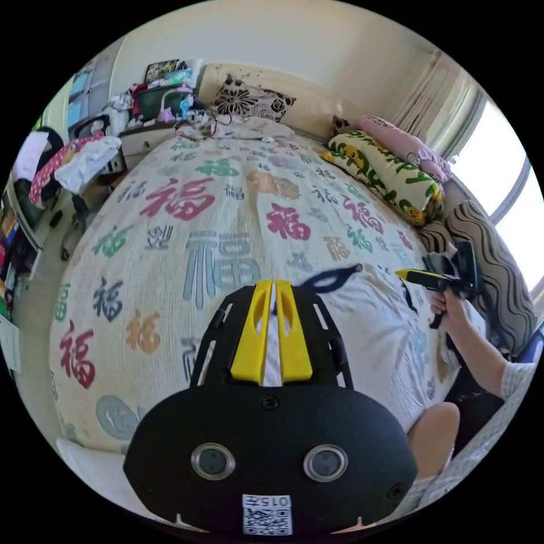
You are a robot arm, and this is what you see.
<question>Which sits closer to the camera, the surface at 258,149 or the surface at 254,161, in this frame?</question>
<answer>the surface at 254,161</answer>
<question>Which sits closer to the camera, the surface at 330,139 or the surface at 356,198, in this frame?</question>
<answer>the surface at 356,198</answer>
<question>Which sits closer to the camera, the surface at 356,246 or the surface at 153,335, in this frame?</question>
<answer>the surface at 153,335</answer>
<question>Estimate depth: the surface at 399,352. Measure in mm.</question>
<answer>roughly 309 mm</answer>
